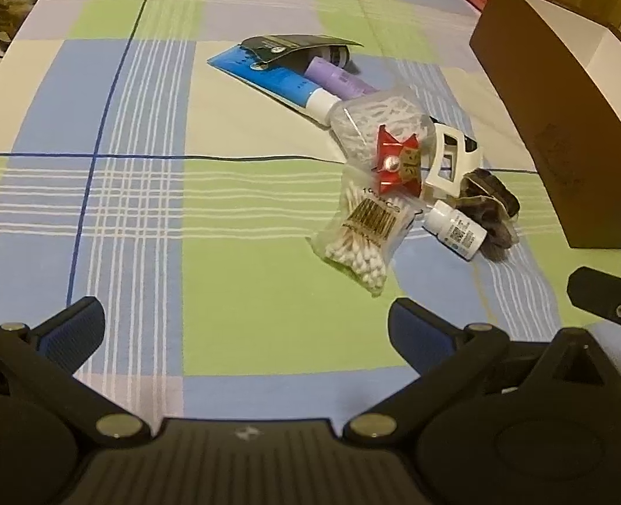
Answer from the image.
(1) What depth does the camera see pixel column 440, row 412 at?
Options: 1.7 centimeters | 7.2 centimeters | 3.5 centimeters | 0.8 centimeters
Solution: 7.2 centimeters
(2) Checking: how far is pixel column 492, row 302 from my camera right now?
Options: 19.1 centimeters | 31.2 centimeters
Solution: 31.2 centimeters
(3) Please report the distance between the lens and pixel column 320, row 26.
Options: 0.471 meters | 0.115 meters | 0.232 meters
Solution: 0.471 meters
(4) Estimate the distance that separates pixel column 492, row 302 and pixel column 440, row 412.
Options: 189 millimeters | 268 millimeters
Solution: 268 millimeters
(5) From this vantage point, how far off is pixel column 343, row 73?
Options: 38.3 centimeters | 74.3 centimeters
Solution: 38.3 centimeters
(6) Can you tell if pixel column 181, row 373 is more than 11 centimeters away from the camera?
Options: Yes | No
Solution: Yes
